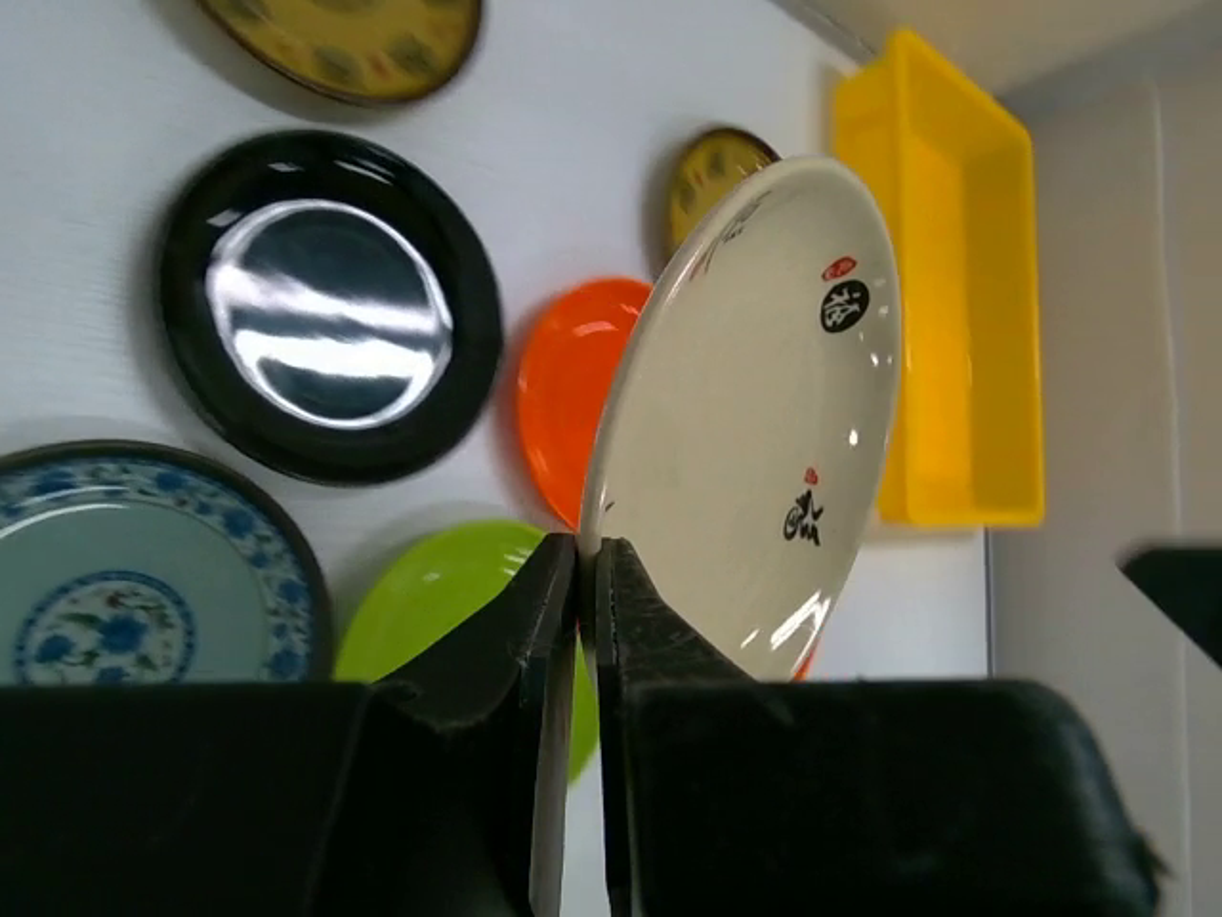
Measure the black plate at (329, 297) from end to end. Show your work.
True size ≈ 14.6 cm
Opposite edges: (330, 134), (330, 482)
Apparent size = 482 − 134 = 348 px
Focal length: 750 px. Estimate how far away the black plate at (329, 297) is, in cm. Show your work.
Depth = focal length × true size ÷ apparent size = 750 × 14.6 ÷ 348 = 31.5 cm
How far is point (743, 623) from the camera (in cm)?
22.4
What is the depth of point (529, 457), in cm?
37.4
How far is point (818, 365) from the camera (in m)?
0.220
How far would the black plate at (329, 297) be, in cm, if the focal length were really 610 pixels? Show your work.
Depth = focal length × true size ÷ apparent size = 610 × 14.6 ÷ 348 = 25.6 cm
